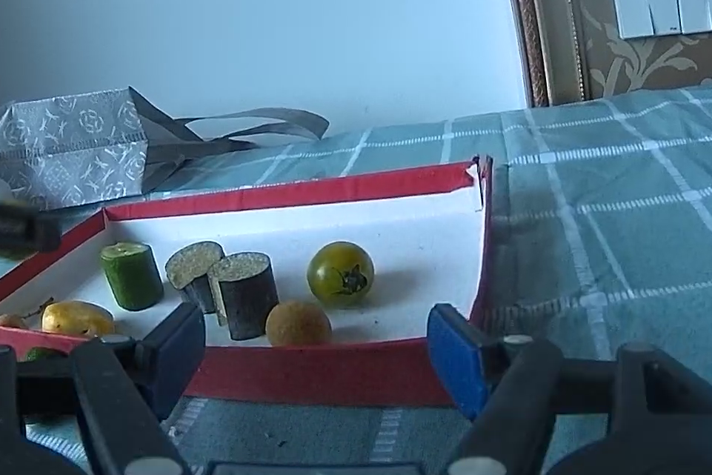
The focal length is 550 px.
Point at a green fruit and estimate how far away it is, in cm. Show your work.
Location: (341, 274)
Edge pixels: (307, 274), (374, 274)
Size in the image = 374 - 307 = 67 px
True size: about 3.5 cm
Depth = focal length * true size / size in the image = 550 * 3.5 / 67 = 28.7 cm
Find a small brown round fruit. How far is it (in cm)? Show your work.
Location: (295, 324)
Edge pixels: (265, 324), (329, 322)
Size in the image = sqrt((329 - 265)^2 + (324 - 322)^2) = 64 px
True size: about 2.9 cm
Depth = focal length * true size / size in the image = 550 * 2.9 / 64 = 24.9 cm
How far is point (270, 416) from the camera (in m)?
0.218
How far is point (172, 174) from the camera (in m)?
0.629
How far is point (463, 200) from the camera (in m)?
0.358
